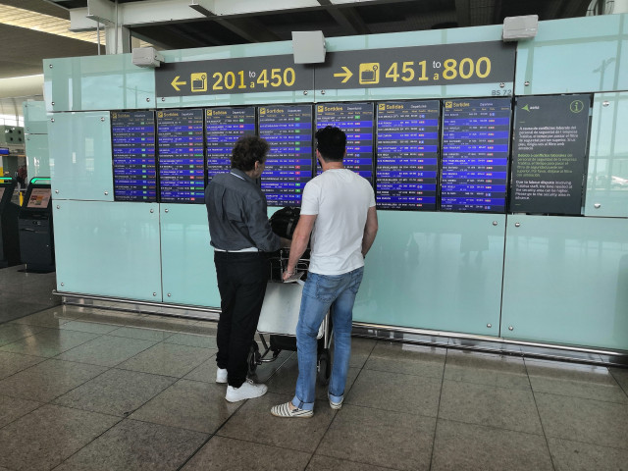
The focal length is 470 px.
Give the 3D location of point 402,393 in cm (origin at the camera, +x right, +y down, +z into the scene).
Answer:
(58, 104, 309)

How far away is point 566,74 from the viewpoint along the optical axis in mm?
3447

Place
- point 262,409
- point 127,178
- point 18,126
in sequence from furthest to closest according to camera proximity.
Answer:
point 18,126 → point 127,178 → point 262,409

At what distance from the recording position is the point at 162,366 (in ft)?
11.5

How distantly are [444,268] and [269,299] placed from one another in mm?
1513

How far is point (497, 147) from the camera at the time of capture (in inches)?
143

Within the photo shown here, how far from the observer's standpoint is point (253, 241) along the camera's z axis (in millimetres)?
2814

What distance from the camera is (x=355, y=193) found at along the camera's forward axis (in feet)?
8.52

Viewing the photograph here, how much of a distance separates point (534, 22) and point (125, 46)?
13.9 ft

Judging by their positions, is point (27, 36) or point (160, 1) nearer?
point (160, 1)

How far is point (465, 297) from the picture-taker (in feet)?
12.5

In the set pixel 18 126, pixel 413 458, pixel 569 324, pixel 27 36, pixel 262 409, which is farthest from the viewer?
pixel 18 126

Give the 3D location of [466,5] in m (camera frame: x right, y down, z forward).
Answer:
(1.96, -2.96, 6.05)

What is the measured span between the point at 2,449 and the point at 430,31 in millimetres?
3873

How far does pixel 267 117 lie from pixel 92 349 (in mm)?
2439

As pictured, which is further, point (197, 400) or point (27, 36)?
point (27, 36)

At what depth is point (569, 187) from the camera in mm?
3516

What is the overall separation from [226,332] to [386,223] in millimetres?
1630

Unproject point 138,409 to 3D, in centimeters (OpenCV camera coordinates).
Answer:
(-106, 105, 284)

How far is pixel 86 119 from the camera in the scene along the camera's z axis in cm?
475

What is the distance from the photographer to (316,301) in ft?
8.63

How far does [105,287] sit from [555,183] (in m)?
4.33
